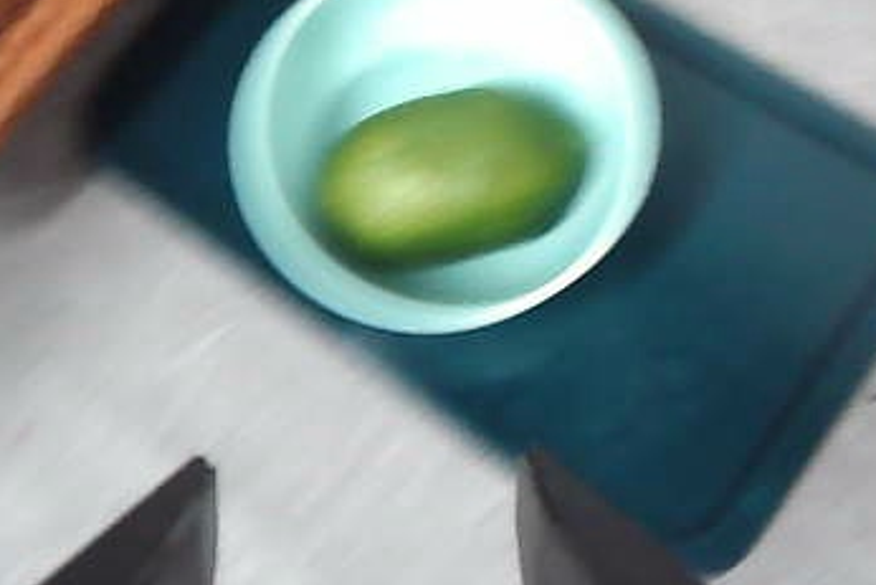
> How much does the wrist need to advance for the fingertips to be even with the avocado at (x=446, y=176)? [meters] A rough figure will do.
0.21 meters
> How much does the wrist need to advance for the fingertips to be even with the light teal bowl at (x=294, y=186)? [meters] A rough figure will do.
0.24 meters
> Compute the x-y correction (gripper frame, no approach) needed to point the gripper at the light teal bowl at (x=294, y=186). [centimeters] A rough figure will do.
2 centimeters left, 5 centimeters down
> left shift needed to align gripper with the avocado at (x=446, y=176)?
nope
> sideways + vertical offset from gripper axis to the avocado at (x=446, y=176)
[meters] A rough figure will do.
0.02 meters right, 0.04 meters down
